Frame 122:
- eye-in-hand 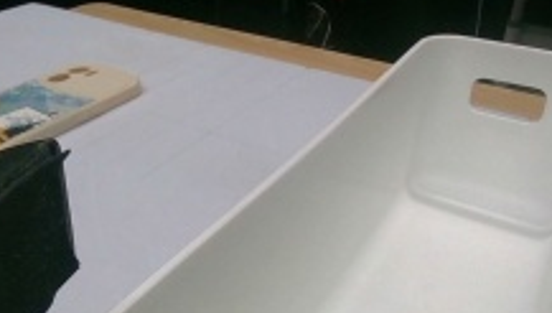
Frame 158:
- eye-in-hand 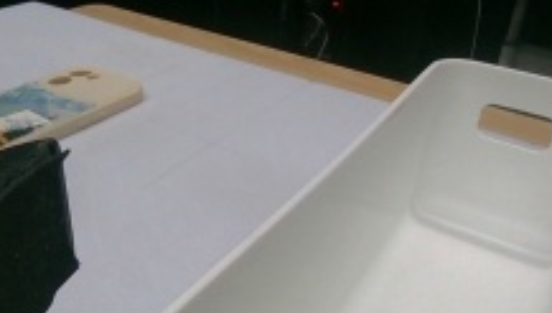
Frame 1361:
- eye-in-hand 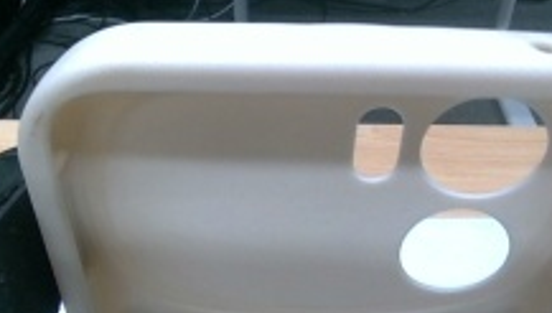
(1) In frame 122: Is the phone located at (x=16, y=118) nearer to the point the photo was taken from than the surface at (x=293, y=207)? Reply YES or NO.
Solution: NO
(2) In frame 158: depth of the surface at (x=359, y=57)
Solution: 203.7 centimetres
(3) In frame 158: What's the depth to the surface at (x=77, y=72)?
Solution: 47.6 centimetres
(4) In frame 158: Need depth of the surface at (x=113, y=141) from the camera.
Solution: 40.2 centimetres
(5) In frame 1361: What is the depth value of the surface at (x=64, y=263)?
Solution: 7.5 centimetres
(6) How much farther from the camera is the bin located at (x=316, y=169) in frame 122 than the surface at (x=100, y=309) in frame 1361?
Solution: 12.3 centimetres
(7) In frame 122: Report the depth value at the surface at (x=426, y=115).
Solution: 32.9 centimetres
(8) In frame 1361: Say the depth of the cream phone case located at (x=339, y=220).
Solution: 7.9 centimetres
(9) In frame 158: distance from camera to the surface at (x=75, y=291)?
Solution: 27.4 centimetres
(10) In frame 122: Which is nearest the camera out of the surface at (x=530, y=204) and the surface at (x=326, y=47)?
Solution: the surface at (x=530, y=204)
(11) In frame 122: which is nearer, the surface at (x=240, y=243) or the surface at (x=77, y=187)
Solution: the surface at (x=240, y=243)
